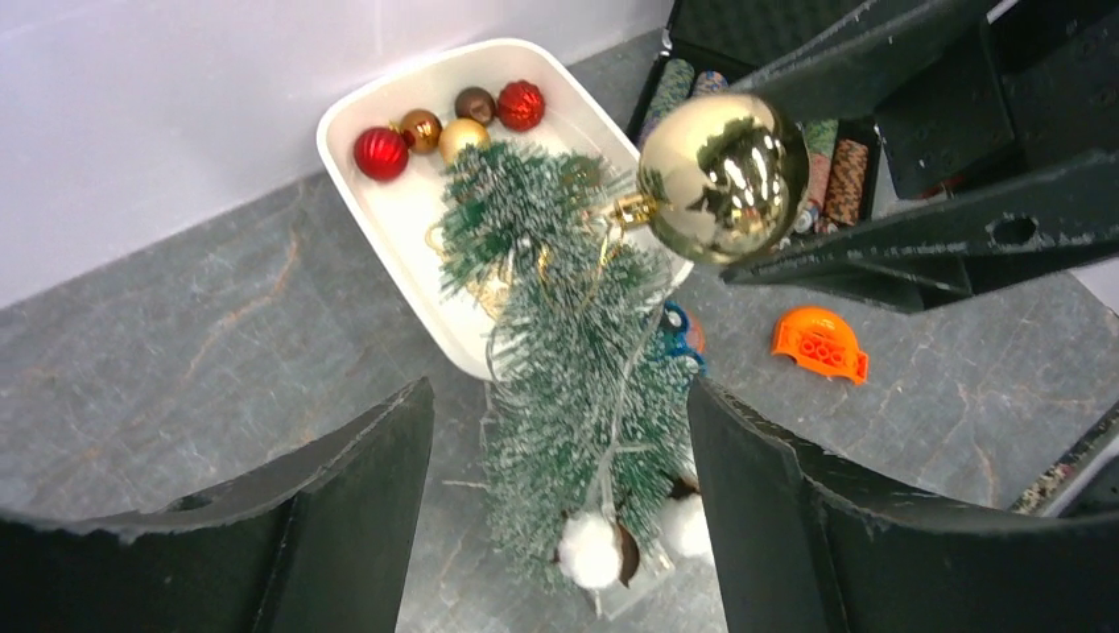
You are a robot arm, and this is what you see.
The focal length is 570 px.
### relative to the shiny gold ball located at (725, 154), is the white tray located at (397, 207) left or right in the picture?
left

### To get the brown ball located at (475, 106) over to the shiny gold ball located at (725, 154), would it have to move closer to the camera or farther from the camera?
closer

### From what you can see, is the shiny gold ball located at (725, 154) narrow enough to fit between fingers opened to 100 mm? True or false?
true

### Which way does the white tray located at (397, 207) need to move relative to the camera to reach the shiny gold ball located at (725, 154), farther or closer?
closer

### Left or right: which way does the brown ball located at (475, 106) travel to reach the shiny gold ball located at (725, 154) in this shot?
right

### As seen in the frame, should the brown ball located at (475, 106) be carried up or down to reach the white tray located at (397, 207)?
down

